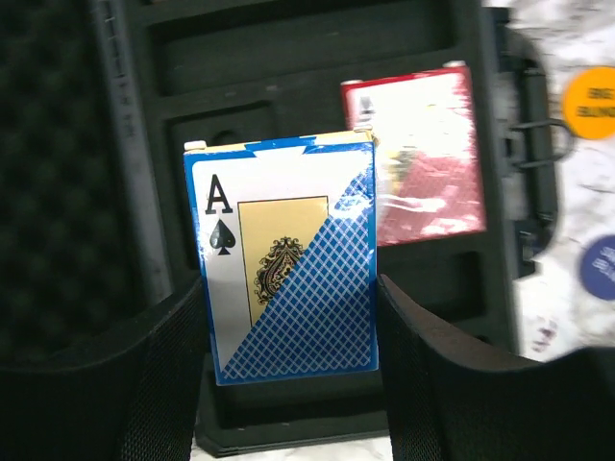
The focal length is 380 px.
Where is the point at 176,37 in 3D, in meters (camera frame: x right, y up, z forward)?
(-0.083, 0.122, 0.231)

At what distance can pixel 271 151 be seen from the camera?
0.411 ft

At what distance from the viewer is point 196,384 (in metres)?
0.121

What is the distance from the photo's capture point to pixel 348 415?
239mm

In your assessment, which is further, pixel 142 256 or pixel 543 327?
pixel 543 327

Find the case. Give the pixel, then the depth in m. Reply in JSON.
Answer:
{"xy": [288, 58], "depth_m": 0.231}

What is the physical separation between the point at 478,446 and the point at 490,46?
214mm

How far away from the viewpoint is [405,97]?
0.203 meters

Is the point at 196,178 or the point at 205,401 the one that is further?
the point at 205,401

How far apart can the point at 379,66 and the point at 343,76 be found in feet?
0.067

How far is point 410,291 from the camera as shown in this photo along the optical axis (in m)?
0.240

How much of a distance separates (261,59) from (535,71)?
0.173 metres

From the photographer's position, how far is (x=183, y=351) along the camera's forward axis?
10.8 cm

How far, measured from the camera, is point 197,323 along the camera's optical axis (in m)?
0.121

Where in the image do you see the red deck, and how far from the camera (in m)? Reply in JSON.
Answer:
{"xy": [423, 163], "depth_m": 0.207}

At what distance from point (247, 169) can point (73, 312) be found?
154mm

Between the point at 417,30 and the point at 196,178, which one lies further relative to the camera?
the point at 417,30

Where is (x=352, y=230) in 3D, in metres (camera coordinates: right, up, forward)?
(0.015, 0.002, 0.133)

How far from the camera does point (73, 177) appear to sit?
0.694ft
